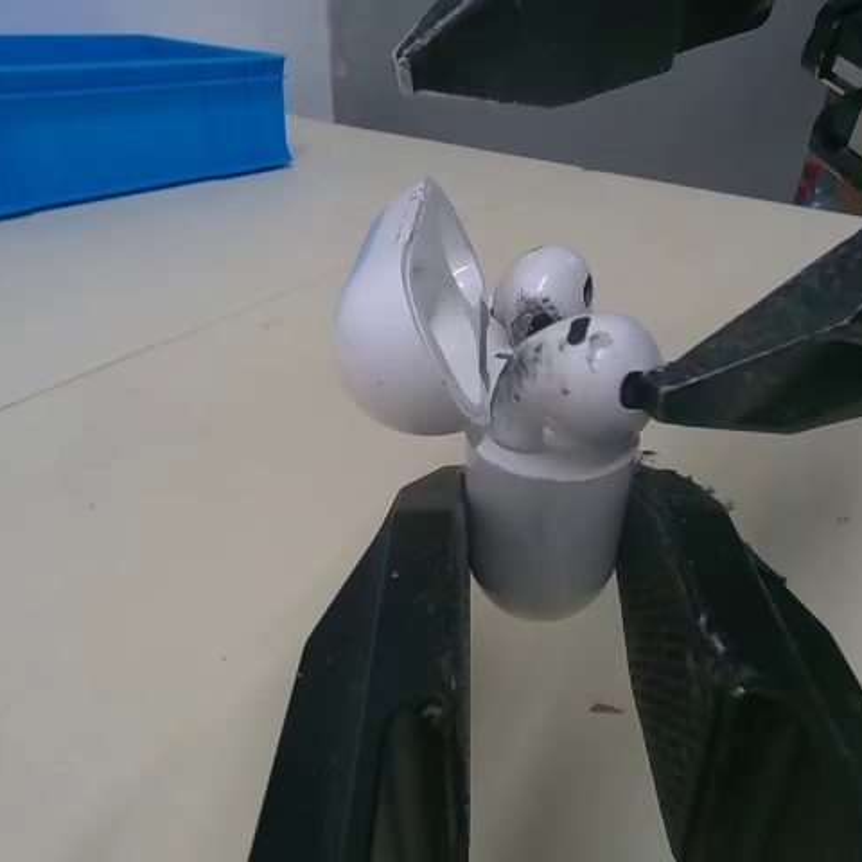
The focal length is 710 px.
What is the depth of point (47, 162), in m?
0.446
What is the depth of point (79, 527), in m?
0.200
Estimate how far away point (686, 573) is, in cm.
6.7
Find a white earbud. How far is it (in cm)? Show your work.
Location: (546, 288)
Endpoints: (493, 312), (587, 267)
Span in the image = sqrt((587 - 493)^2 + (312 - 267)^2) = 104 px
Physical span ≈ 1.4 cm
Distance from the camera = focal length * physical span / span in the image = 710 * 1.4 / 104 = 9.6 cm
